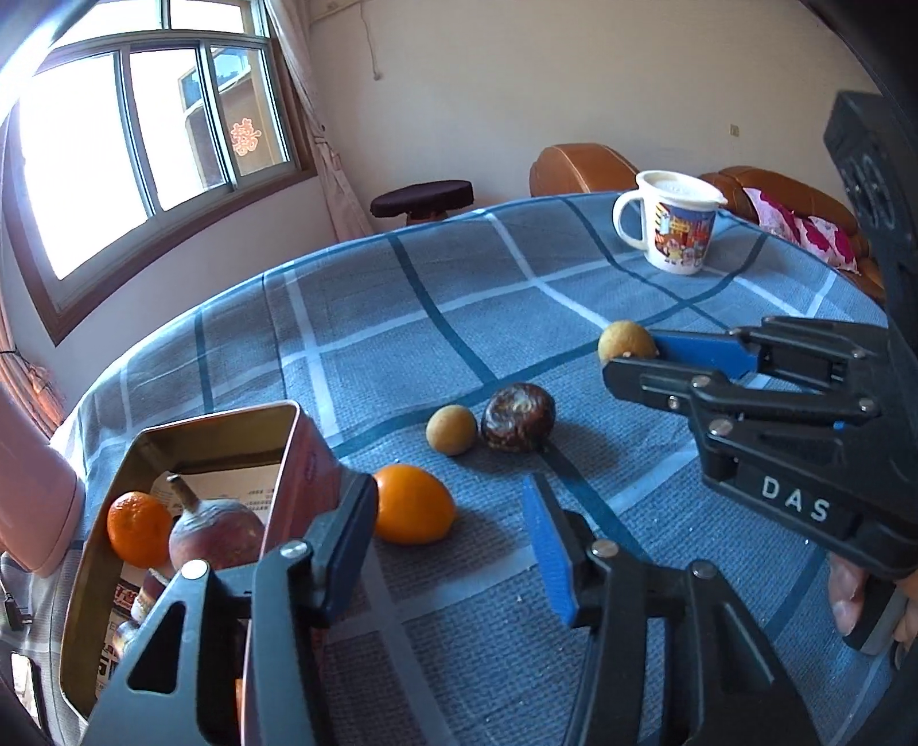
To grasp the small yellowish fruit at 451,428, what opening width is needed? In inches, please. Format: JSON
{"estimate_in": 1.0}
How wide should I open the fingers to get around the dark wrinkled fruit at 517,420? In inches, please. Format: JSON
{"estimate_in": 1.4}
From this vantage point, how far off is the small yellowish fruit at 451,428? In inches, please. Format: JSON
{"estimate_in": 6.9}
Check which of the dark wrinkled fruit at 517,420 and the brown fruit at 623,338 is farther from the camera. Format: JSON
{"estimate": "dark wrinkled fruit"}
